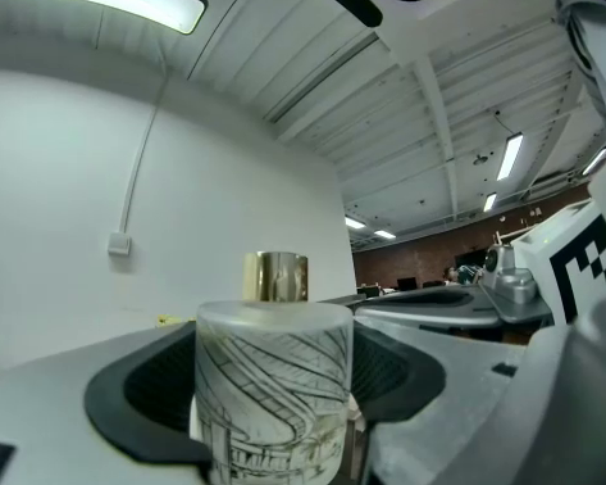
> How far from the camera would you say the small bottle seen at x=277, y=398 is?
5.9 cm from the camera.
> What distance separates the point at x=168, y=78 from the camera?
Roughly 75.9 cm from the viewpoint.
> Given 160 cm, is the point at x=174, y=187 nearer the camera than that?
Yes
